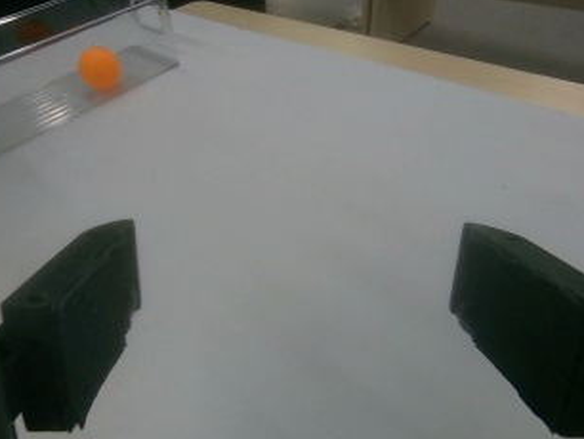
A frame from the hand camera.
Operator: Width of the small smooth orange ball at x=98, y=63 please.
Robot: 1.5 inches
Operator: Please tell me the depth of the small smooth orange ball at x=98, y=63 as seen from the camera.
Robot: 15.3 inches
